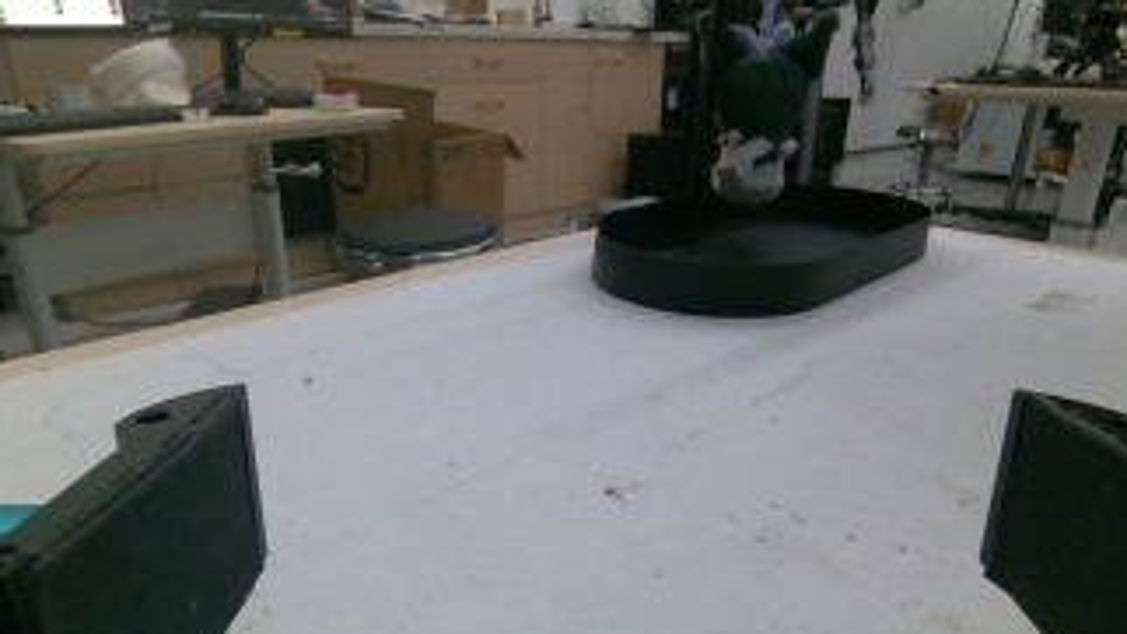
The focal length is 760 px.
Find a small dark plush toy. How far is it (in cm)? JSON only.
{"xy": [775, 64], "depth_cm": 51.2}
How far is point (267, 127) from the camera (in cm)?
147.1
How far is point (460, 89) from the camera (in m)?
2.840
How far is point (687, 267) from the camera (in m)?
0.410
